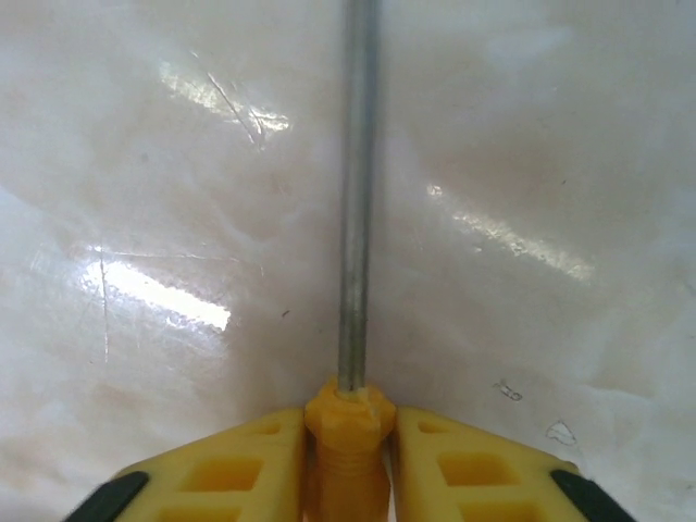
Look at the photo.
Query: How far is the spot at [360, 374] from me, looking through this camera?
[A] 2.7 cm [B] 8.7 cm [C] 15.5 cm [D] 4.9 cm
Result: [B] 8.7 cm
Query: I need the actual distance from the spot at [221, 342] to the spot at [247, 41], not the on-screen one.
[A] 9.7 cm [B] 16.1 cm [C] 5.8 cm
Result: [C] 5.8 cm
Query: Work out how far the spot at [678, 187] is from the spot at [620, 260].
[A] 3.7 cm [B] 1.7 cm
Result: [B] 1.7 cm
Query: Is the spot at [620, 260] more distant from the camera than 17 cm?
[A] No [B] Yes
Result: [A] No
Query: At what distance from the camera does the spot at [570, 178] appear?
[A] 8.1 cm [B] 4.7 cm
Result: [A] 8.1 cm
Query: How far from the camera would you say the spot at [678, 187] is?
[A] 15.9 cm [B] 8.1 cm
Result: [B] 8.1 cm
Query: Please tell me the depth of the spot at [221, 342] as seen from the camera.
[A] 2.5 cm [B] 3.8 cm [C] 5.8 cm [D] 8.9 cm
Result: [D] 8.9 cm
